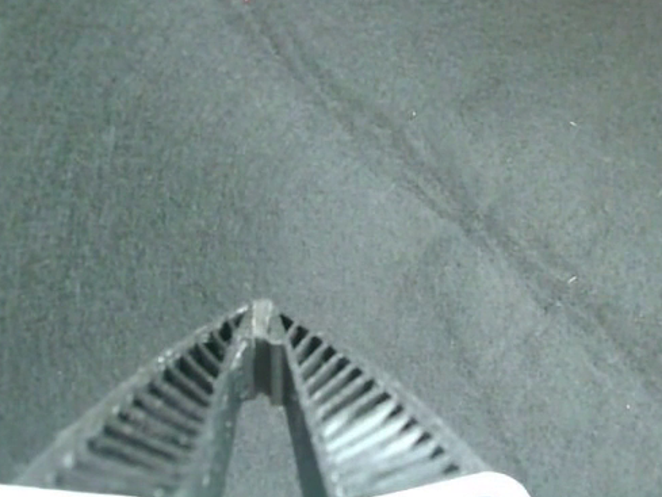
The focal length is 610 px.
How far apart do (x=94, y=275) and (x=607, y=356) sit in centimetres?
14.8

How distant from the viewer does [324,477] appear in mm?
85

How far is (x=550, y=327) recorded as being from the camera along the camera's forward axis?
18.5 centimetres

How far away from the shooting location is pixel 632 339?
0.189m

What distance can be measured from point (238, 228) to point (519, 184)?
91mm

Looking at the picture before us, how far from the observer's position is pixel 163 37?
18.7 centimetres

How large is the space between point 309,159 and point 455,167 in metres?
0.047

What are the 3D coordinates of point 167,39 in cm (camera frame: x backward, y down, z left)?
(-18.7, -6.5, 5.1)

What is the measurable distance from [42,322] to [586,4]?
0.701ft

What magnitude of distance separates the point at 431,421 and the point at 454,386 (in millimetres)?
81

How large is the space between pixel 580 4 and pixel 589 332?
0.405 ft

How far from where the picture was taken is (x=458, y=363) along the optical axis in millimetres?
175

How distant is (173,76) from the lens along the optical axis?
184 mm

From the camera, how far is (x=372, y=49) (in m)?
0.202

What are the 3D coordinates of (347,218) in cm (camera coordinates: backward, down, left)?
(-18.2, -0.9, -0.5)

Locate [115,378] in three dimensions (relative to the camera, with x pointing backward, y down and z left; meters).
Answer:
(-0.156, 0.033, 0.054)

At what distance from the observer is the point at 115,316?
0.525ft

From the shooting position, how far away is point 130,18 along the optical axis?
0.613 feet
